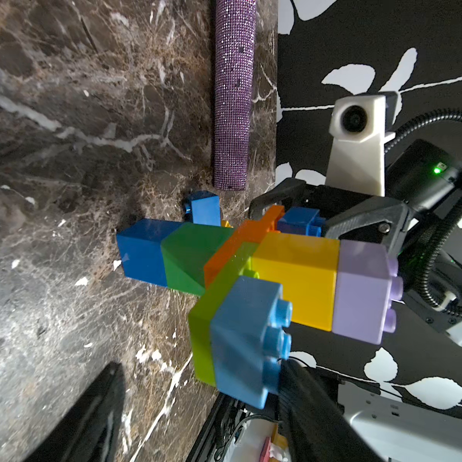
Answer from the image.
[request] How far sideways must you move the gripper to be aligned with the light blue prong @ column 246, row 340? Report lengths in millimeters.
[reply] About 17 millimeters right.
